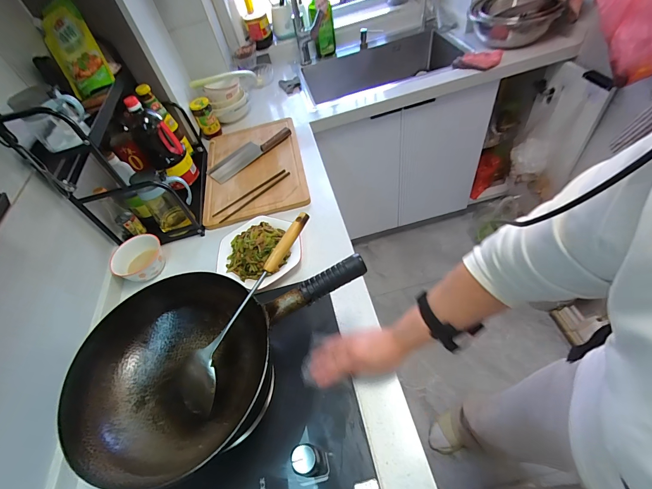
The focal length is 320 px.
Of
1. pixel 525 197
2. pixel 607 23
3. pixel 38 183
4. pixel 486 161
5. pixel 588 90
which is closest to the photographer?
pixel 38 183

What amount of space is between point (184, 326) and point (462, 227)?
1481 millimetres

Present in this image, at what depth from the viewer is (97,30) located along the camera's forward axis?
2.465 ft

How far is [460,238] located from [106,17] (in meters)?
1.62

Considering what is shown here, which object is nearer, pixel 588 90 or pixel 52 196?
pixel 52 196

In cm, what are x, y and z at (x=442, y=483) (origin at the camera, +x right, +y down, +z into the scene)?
(38.9, 79.6, 105.3)

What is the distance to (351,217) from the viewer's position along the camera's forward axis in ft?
5.03

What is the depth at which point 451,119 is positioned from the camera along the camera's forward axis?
4.053 ft

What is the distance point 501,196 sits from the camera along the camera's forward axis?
1577mm

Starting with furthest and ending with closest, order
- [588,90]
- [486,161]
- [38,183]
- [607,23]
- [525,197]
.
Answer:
[486,161]
[525,197]
[588,90]
[607,23]
[38,183]

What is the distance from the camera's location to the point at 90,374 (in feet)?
1.61

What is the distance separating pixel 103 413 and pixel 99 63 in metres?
0.76

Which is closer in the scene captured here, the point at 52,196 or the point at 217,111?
the point at 52,196

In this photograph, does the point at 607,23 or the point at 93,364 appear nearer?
the point at 93,364

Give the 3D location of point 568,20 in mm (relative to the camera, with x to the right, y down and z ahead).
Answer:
(787, -728, 1081)

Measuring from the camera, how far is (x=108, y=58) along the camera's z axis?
0.77m

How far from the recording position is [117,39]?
0.78m

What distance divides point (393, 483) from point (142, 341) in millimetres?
475

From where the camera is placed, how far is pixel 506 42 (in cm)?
113.9

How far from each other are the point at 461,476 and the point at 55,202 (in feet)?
4.59

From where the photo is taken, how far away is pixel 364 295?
2.196 feet

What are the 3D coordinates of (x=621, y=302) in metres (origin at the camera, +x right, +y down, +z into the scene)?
(0.193, 0.038, 0.214)

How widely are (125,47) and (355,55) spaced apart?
0.88 meters
